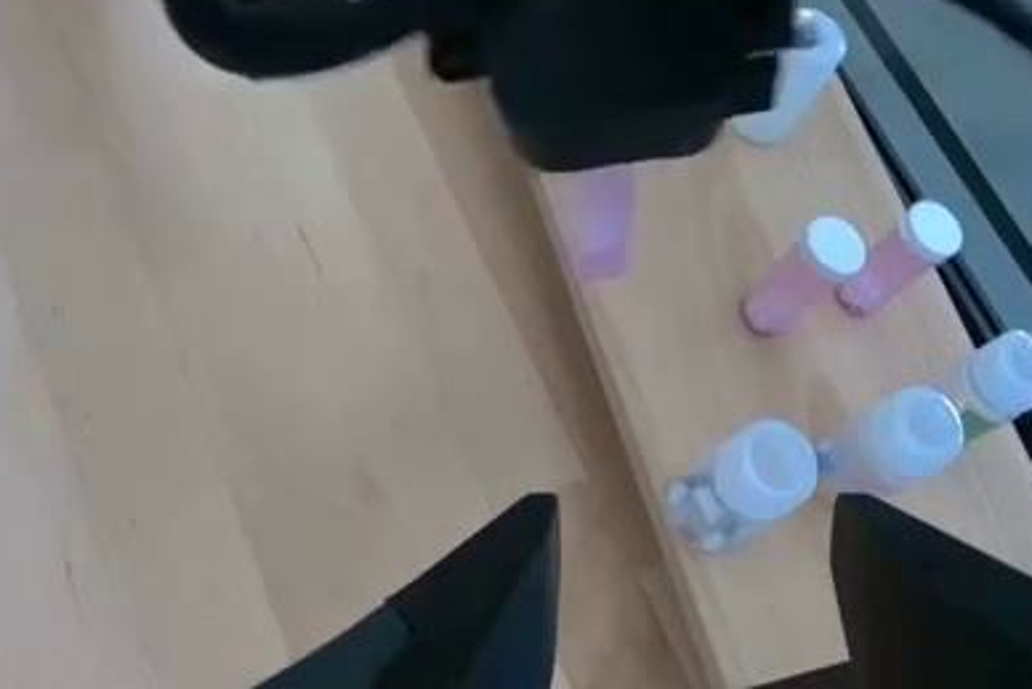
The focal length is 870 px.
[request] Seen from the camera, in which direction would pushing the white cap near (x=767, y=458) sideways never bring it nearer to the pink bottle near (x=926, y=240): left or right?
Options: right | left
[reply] left
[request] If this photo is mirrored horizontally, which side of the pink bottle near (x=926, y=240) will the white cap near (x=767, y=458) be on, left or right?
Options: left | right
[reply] right
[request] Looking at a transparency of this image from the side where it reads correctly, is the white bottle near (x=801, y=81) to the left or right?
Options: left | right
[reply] right
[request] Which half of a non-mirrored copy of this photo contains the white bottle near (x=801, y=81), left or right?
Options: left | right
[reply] right
